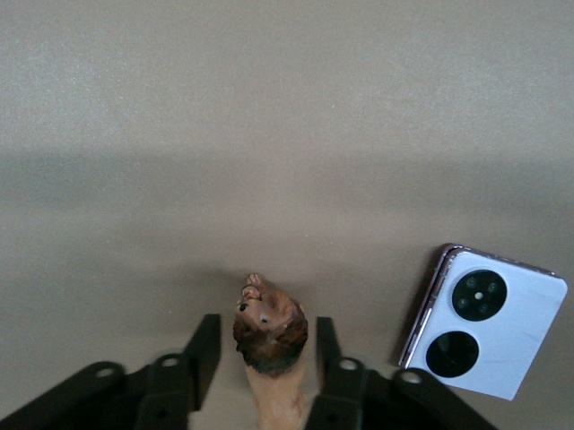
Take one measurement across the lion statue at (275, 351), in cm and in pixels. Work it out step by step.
Actual size ≈ 2.9 cm
Opposite edges: (238, 351), (302, 351)
Size in pixels = 302 − 238 = 64 px
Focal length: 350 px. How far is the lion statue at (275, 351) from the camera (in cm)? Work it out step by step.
Distance = focal length × actual size ÷ size in pixels = 350 × 2.9 ÷ 64 = 15.9 cm
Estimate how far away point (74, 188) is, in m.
0.19
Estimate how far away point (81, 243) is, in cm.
19.8
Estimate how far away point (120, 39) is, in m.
0.17
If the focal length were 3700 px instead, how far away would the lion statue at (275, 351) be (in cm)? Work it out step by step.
Distance = focal length × actual size ÷ size in pixels = 3700 × 2.9 ÷ 64 = 167.7 cm
